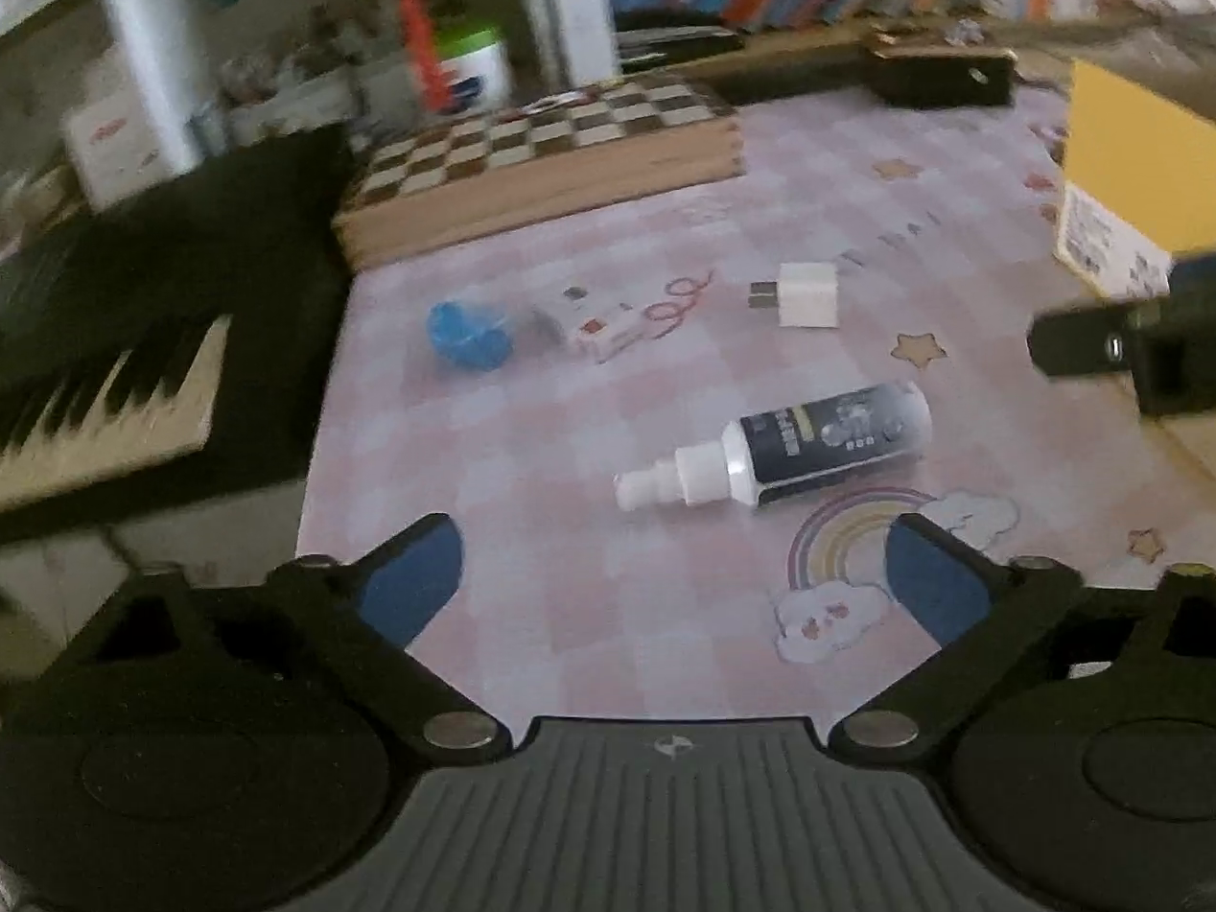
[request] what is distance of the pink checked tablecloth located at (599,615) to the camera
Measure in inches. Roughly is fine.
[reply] 9 in
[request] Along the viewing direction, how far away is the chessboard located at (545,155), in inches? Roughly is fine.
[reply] 18 in
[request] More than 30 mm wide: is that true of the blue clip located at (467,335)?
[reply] yes
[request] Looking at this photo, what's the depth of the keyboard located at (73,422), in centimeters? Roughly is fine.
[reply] 36 cm
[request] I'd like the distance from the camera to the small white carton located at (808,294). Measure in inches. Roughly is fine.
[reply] 13 in
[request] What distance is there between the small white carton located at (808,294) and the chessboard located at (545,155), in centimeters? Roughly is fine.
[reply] 22 cm
